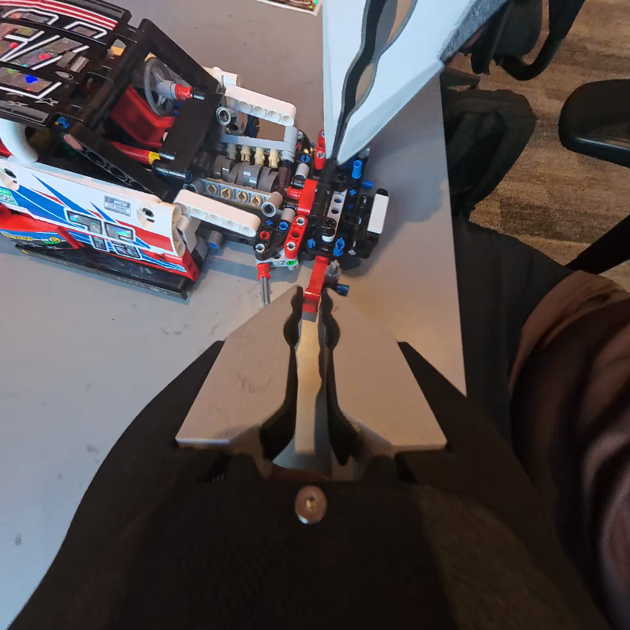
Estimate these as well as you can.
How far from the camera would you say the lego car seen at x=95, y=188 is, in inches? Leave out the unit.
4.6
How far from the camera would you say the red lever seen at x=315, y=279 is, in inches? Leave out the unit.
5.9
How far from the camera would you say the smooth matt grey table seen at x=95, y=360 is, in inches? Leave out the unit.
5.7
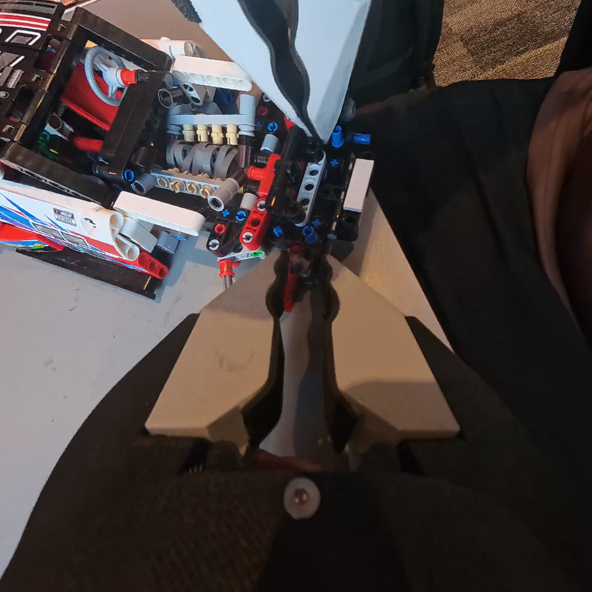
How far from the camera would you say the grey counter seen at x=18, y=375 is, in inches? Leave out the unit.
7.0
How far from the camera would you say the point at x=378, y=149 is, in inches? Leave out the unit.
10.0
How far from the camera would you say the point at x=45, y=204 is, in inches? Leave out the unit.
5.3
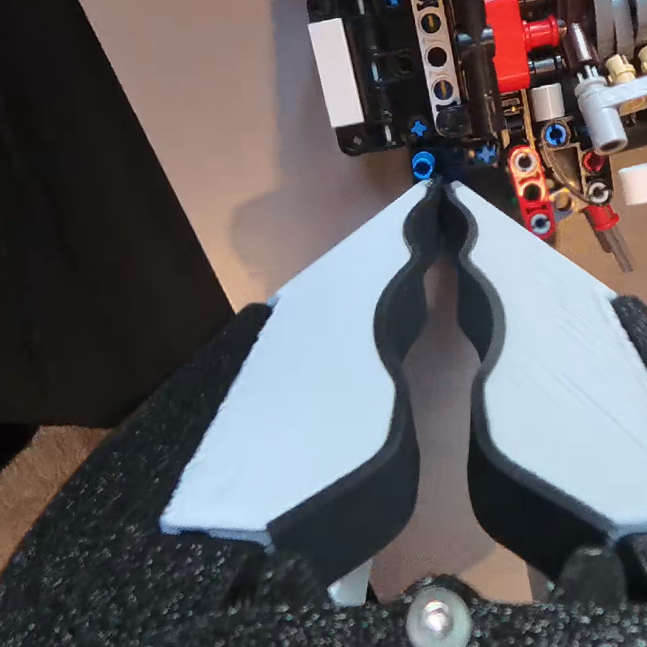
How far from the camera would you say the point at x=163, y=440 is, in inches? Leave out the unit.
3.2
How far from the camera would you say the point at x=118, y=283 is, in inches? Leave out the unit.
11.2
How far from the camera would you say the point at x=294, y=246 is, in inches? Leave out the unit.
7.0
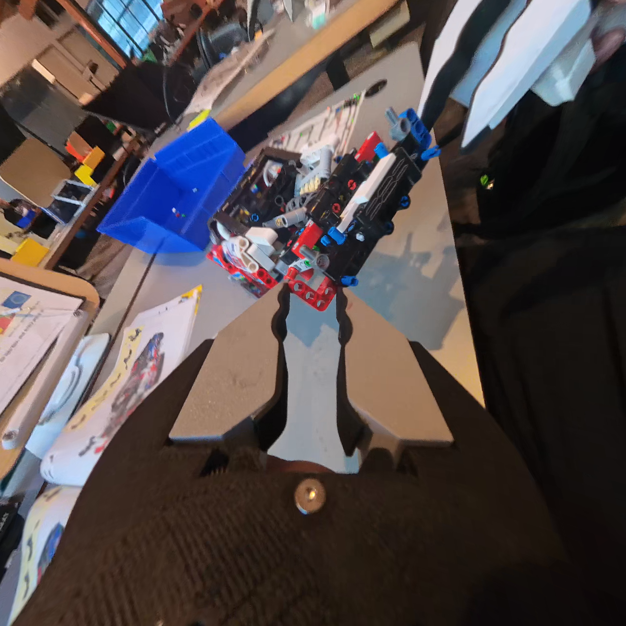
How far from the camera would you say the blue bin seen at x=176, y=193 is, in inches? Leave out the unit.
25.9
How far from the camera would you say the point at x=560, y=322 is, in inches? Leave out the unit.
8.5
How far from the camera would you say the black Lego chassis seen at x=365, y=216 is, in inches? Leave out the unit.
5.1
